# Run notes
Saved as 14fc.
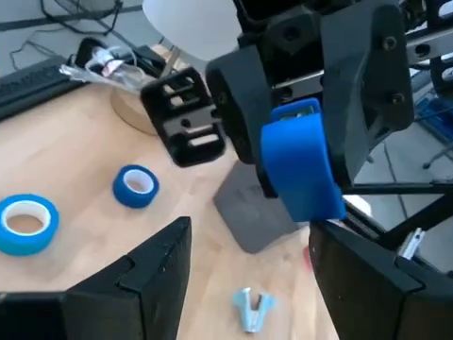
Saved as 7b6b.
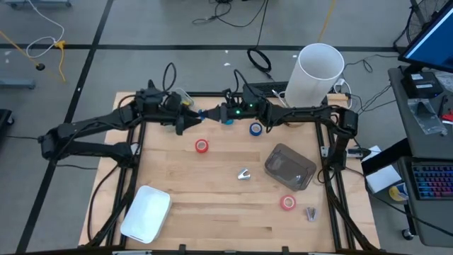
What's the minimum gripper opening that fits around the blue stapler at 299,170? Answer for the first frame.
Approximately 1.8 centimetres
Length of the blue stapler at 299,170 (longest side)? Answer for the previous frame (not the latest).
Approximately 3.9 centimetres
